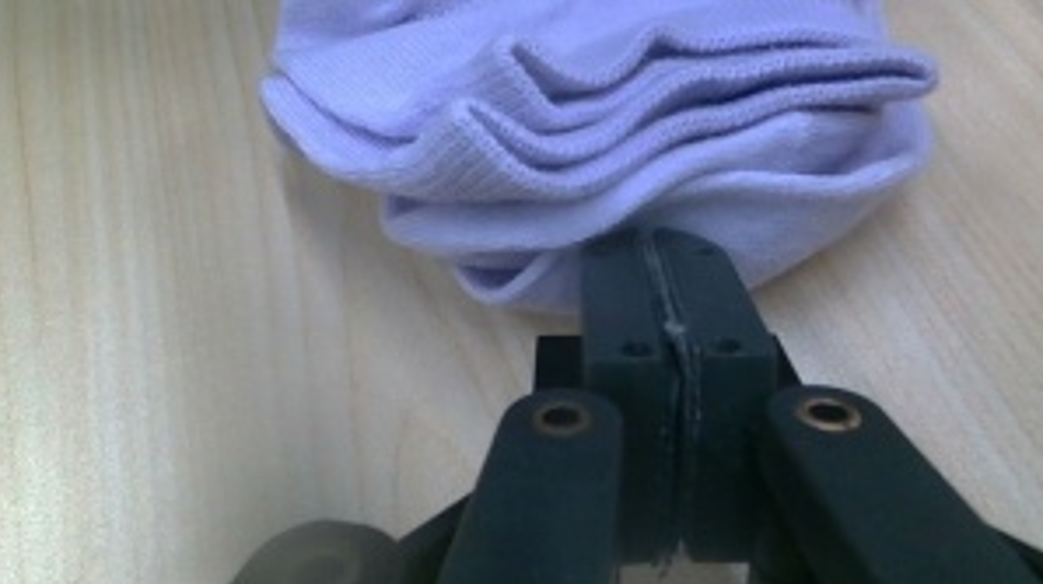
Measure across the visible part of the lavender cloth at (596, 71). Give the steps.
Physical size ≈ 8.4 cm
Endpoints: (274, 71), (932, 71)
Size in pixels = 932 - 274 = 658 px
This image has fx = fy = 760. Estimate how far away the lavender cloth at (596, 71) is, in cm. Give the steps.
Distance = focal length × physical size / size in pixels = 760 × 8.4 / 658 = 9.7 cm
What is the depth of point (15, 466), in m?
0.113
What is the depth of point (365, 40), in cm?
10.0
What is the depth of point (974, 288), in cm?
11.4
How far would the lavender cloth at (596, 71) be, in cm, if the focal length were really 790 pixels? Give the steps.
Distance = focal length × physical size / size in pixels = 790 × 8.4 / 658 = 10.1 cm
